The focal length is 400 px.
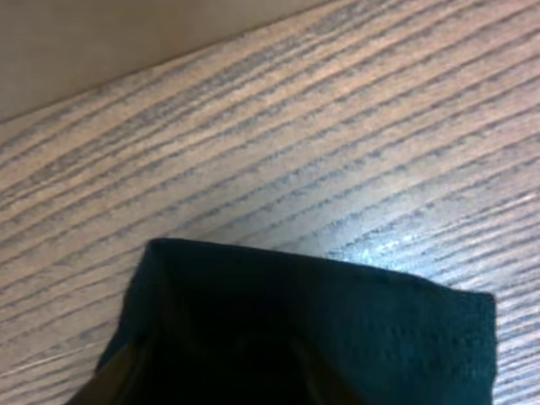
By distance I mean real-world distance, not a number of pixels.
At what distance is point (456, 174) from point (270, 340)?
0.070 meters

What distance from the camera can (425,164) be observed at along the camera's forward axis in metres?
0.122

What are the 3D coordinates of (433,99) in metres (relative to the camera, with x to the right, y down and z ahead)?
(0.049, -0.031, 0.128)

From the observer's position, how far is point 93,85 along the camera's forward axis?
0.132 m

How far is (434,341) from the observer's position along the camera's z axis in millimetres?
104

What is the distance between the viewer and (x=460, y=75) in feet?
0.425

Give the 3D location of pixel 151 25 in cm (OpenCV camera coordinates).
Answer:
(-3.5, -5.3, 11.7)

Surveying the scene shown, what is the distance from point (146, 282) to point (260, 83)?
0.072 metres

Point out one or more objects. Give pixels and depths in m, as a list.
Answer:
- T-shirt (384, 345): 0.103 m

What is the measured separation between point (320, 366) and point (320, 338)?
0.029 metres

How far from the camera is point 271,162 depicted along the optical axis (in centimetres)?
12.4

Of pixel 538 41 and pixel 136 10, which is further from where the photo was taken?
pixel 538 41

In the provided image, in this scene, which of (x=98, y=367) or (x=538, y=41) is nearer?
(x=98, y=367)

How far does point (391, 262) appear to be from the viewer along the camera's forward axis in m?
0.114

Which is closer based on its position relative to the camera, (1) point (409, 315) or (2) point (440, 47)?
(1) point (409, 315)

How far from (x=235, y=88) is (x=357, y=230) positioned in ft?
0.196

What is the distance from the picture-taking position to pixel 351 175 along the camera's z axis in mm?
121

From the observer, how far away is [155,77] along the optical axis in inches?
5.27
